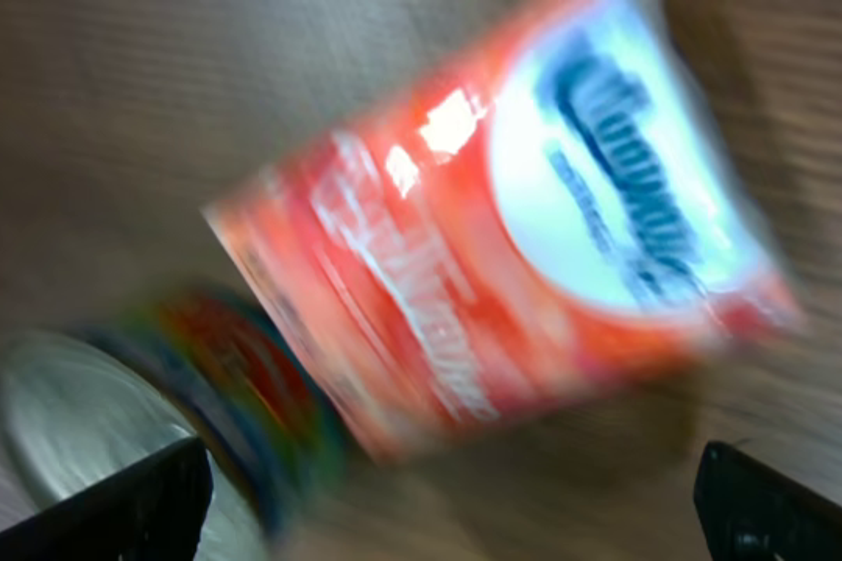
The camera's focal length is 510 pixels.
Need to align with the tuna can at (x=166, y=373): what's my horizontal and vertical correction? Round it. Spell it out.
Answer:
five centimetres to the left, two centimetres up
